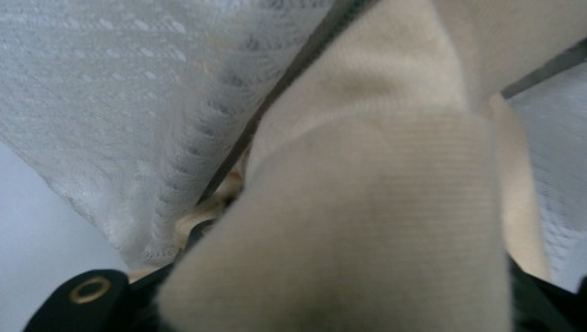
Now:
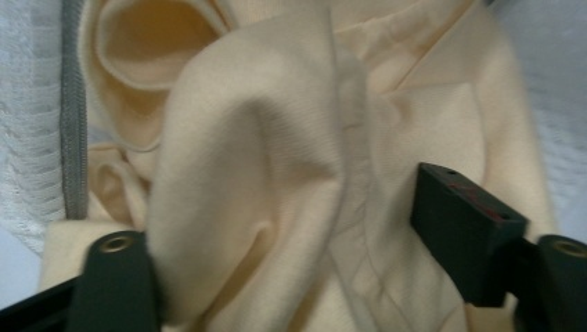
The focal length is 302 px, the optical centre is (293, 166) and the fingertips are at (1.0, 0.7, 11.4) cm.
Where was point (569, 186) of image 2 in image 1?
[559, 247]
